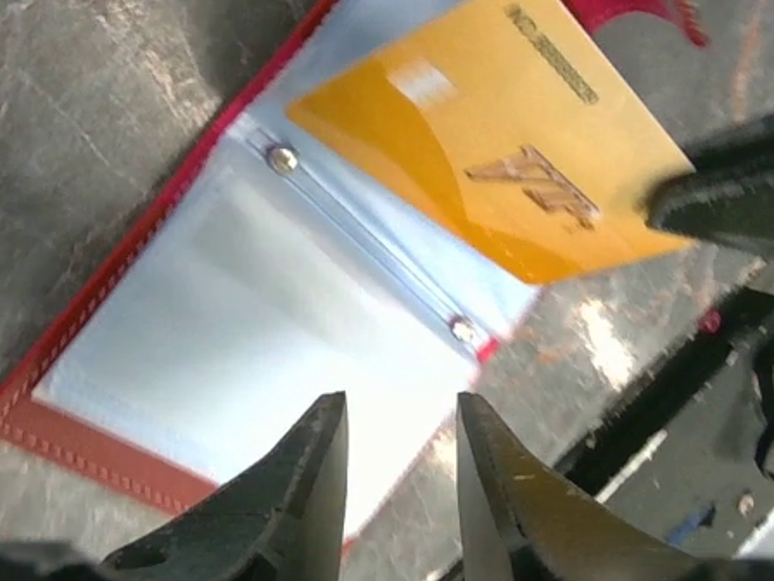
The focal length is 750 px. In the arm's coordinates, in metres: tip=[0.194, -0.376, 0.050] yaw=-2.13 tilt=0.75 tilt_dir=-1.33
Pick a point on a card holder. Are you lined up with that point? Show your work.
Card holder: pixel (284, 289)
Spot straight below the gripper: (319, 348)
Error right in the image ≈ -0.009 m
Error up in the image ≈ 0.017 m
Image right, in the arm's axes = (cos(yaw), sin(yaw)) = (cos(-2.13), sin(-2.13)) = (-0.531, -0.848)
Image up, in the arm's axes = (-sin(yaw), cos(yaw)) = (0.848, -0.531)
Move = error right · image right + error up · image up = -0.009 · (-0.531, -0.848) + 0.017 · (0.848, -0.531) = (0.019, -0.001) m
New position = tip + move = (0.194, -0.376) + (0.019, -0.001) = (0.213, -0.377) m
Length of the move = √(0.019² + (-0.001)²) = 0.019 m
Lined up (within 0.02 m)? 0.019 < 0.02, so yes
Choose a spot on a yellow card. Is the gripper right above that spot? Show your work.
Yellow card: pixel (488, 114)
Spot straight below the gripper: (319, 348)
Error right in the image ≈ 0.018 m
Error up in the image ≈ 0.056 m
Image right, in the arm's axes = (cos(yaw), sin(yaw)) = (cos(-2.13), sin(-2.13)) = (-0.531, -0.848)
Image up, in the arm's axes = (-sin(yaw), cos(yaw)) = (0.848, -0.531)
Move = error right · image right + error up · image up = 0.018 · (-0.531, -0.848) + 0.056 · (0.848, -0.531) = (0.038, -0.045) m
New position = tip + move = (0.194, -0.376) + (0.038, -0.045) = (0.232, -0.421) m
Length of the move = √(0.038² + (-0.045)²) = 0.059 m
Lined up (within 0.02 m)? 0.059 ≥ 0.02, so no
